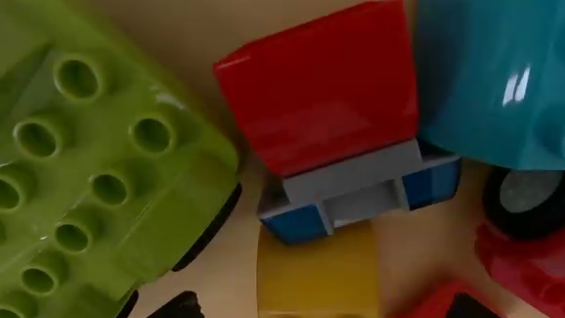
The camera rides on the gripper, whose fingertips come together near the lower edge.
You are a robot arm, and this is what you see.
Q1. Is the gripper more to the left than the blue block located at (522, 67) is?
A1. Yes

Q2. Which of these is nearer to the robot's fingertips: the red block located at (320, 93) or the yellow block located at (318, 285)?
A2. The yellow block

